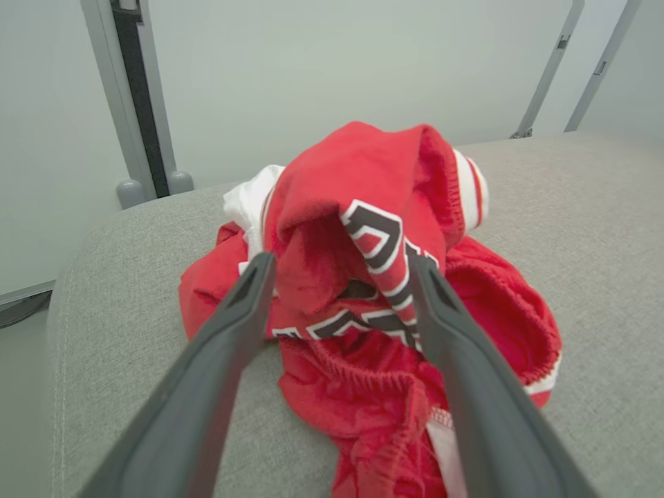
### In this image, which is closer: the clothing located at column 361, row 173 or point column 391, row 35?
the clothing located at column 361, row 173

### In this image, which is closer: point column 510, row 39 or point column 3, row 296?
point column 3, row 296

### In this image, which is closer: point column 210, row 274 or point column 228, row 306?
point column 228, row 306

### In this image, which is closer: point column 560, row 427 or point column 343, row 77?
point column 560, row 427

